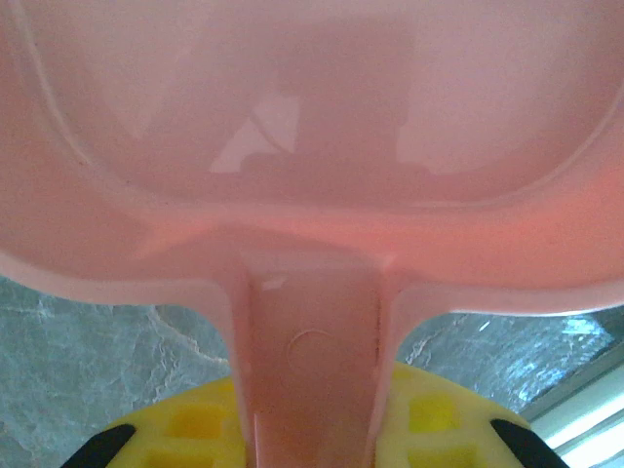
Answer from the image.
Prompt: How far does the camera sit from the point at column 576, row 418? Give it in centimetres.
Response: The point at column 576, row 418 sits about 18.2 cm away.

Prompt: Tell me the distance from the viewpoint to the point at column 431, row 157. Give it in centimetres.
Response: Maybe 8.1 cm.

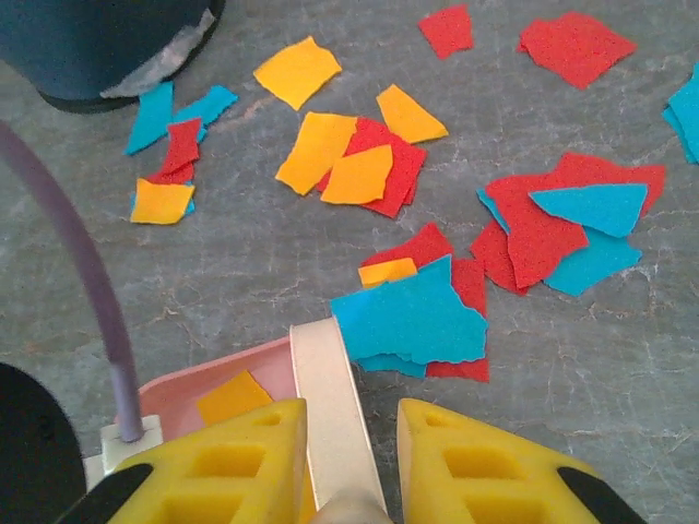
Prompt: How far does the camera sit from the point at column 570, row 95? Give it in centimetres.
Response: The point at column 570, row 95 sits about 30.0 cm away.

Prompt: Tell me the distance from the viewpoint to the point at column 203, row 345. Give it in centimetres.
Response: Maybe 30.1 cm.

